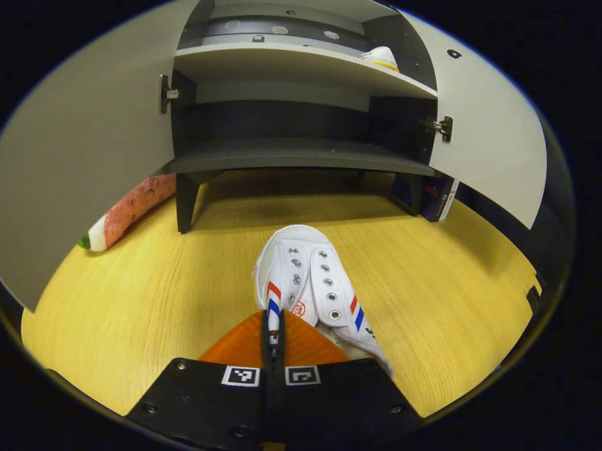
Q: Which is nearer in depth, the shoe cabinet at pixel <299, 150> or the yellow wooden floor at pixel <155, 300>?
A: the yellow wooden floor
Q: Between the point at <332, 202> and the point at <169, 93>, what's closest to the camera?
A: the point at <169, 93>
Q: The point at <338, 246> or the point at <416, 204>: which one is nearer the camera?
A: the point at <338, 246>
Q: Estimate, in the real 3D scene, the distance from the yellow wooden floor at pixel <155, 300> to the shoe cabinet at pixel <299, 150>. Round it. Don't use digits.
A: twelve inches
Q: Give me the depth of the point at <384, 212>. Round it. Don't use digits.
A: sixteen inches
